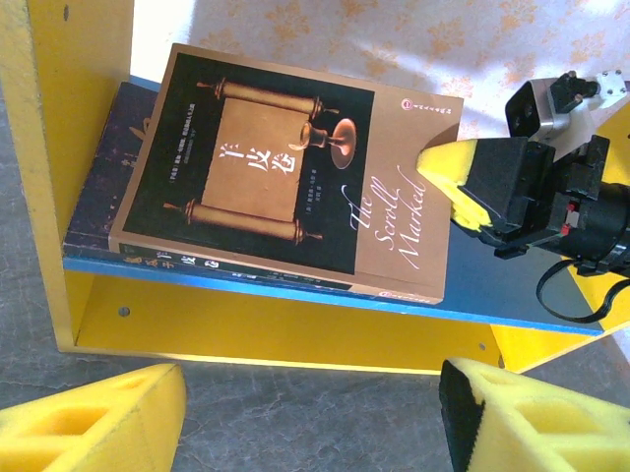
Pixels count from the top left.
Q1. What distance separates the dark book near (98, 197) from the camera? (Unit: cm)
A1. Roughly 23.5 cm.

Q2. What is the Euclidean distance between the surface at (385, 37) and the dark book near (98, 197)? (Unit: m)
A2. Roughly 0.453 m.

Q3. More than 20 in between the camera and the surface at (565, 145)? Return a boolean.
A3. False

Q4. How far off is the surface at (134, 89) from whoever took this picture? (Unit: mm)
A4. Roughly 288 mm.

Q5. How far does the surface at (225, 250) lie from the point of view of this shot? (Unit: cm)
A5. Roughly 22.9 cm.

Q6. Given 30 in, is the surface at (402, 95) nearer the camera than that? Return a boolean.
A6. True

